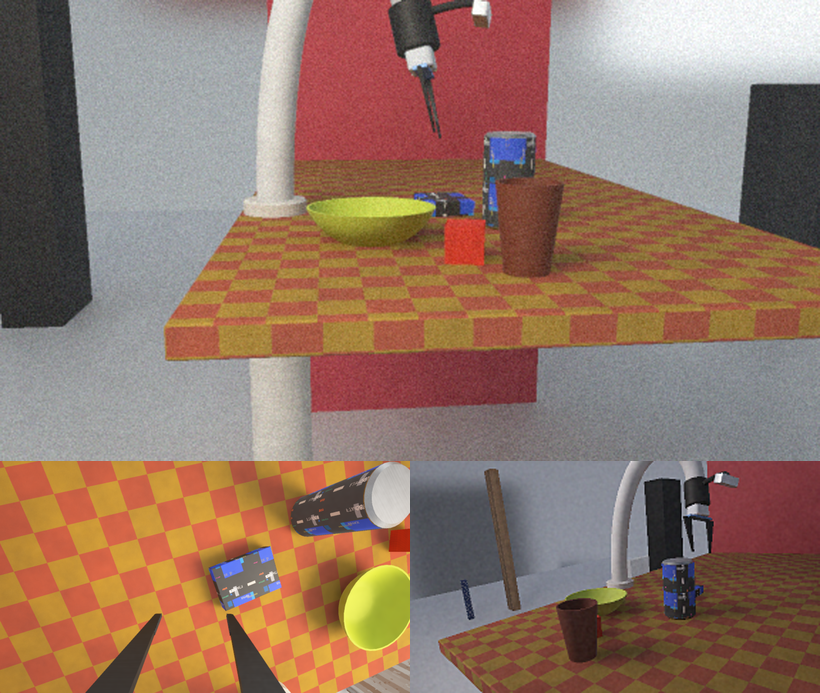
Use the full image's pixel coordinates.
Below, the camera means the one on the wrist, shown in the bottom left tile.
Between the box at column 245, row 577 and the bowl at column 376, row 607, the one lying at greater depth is the bowl.
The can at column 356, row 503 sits 19.2 centimetres from the camera.
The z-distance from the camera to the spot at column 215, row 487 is 26.9 centimetres.
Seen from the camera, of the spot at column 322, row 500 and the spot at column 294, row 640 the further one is the spot at column 294, row 640.
